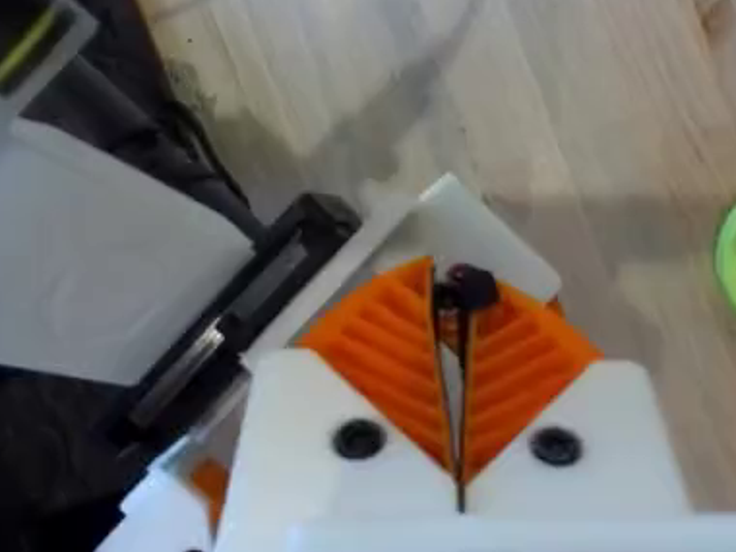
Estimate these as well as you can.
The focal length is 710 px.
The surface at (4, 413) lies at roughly 146.1 centimeters from the camera.
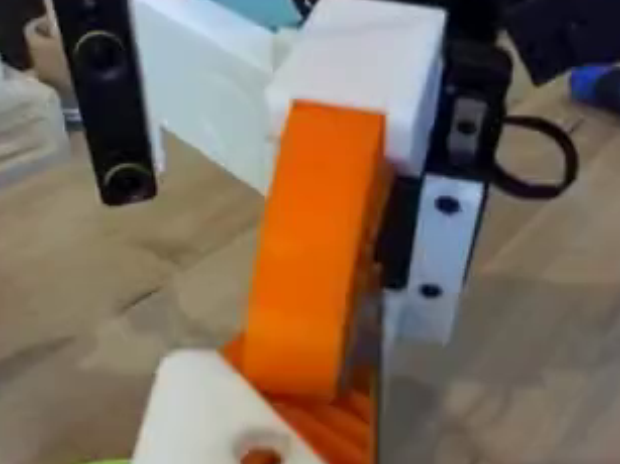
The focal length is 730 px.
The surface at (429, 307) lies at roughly 24.1 centimeters from the camera.
